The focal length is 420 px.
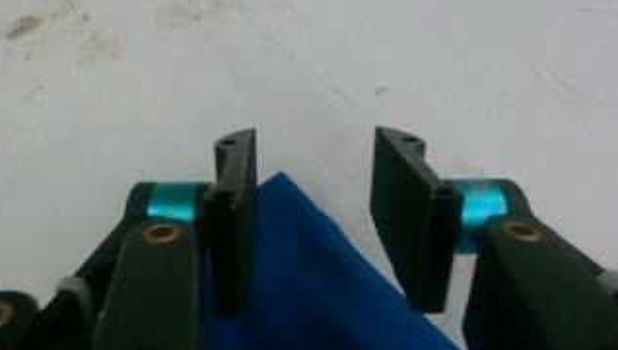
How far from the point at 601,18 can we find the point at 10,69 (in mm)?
244

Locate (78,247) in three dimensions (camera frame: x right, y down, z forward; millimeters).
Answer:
(-74, 23, 130)

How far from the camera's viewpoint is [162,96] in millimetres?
160

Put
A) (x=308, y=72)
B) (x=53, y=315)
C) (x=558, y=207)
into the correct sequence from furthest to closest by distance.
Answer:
(x=308, y=72) → (x=558, y=207) → (x=53, y=315)

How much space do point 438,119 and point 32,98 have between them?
157 millimetres

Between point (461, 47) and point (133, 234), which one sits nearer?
point (133, 234)

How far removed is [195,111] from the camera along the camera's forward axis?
15.6 centimetres

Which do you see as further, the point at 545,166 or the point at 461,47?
the point at 461,47

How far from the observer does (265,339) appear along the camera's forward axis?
0.12 m

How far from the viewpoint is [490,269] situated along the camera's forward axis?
71 millimetres

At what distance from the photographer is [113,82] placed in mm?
163

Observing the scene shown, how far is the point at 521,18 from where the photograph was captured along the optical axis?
178 millimetres

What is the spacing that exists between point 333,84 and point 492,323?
0.365 feet

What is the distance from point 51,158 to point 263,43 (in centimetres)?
9.3

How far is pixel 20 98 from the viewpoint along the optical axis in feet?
0.52

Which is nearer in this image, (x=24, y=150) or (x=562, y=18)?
(x=24, y=150)

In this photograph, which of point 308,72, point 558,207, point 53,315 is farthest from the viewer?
point 308,72

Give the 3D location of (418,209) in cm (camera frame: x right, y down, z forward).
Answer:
(2.1, 0.7, 8.4)

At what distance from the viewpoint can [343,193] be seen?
140mm

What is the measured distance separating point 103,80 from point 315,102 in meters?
0.09

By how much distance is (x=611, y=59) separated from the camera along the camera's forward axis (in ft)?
0.55

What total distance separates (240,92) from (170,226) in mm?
97

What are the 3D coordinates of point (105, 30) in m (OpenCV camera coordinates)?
(-0.090, -0.064, 0.178)
